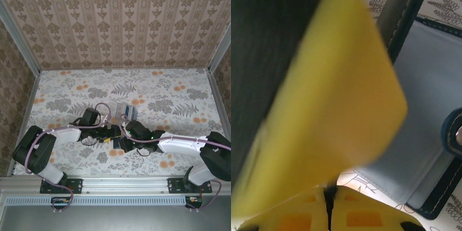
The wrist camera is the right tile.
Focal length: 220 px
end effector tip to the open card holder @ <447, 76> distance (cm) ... 9.8
